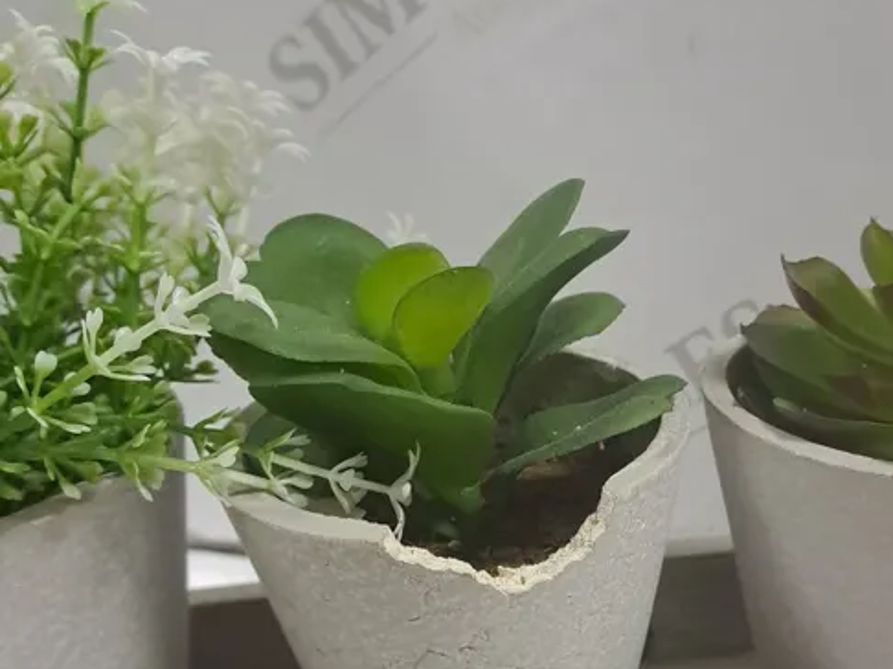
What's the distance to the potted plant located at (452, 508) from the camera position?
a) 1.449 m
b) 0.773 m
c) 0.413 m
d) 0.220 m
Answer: c)
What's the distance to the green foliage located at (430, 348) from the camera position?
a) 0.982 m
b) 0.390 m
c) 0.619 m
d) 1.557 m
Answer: b)
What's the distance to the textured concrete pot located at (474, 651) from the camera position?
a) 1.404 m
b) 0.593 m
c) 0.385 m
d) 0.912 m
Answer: c)
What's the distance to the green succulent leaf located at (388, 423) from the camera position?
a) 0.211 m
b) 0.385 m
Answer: b)
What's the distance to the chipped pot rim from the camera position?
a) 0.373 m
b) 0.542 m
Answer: a)
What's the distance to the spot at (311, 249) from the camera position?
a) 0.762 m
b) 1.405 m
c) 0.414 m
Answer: c)
